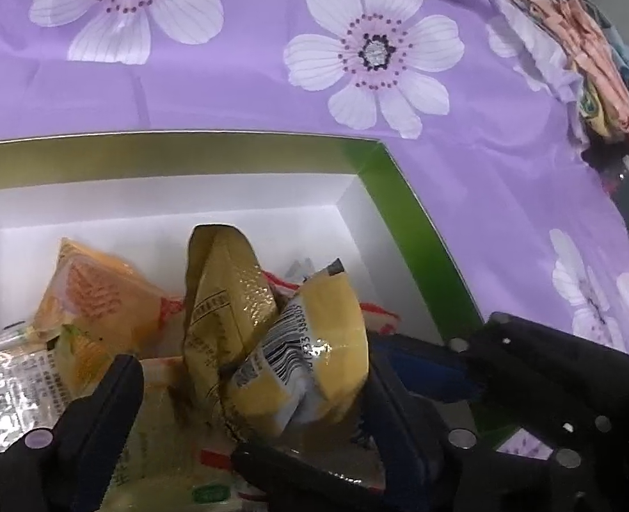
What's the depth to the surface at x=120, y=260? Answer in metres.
0.202 m or so.
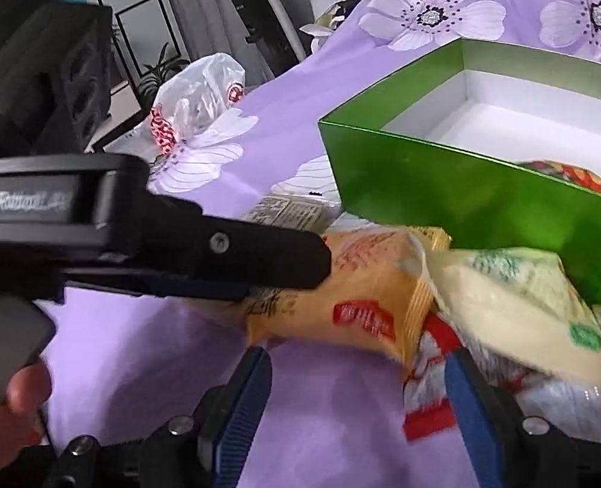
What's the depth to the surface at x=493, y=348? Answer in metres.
0.100 m or so.
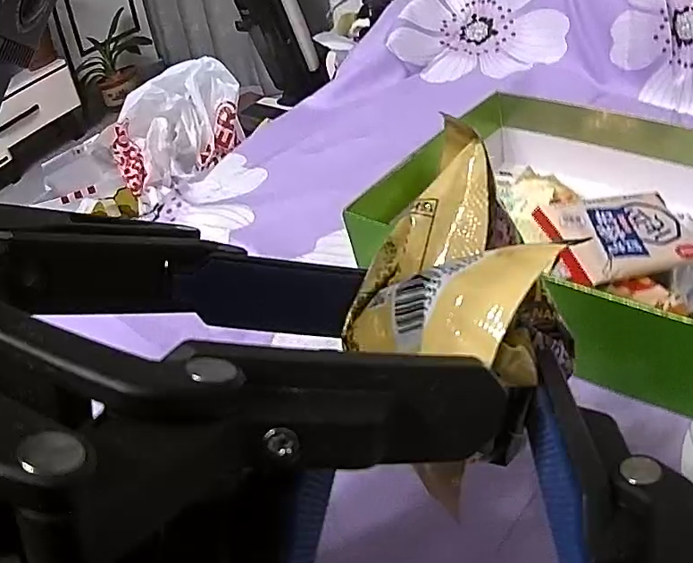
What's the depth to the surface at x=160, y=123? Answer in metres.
0.807 m or so.
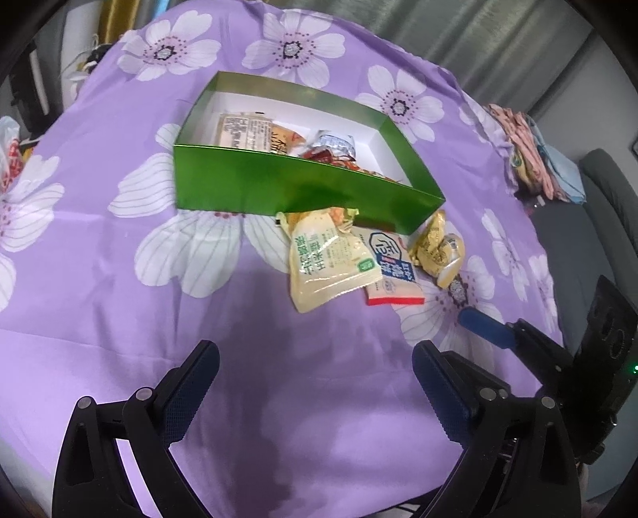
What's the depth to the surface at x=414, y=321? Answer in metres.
0.222 m or so.
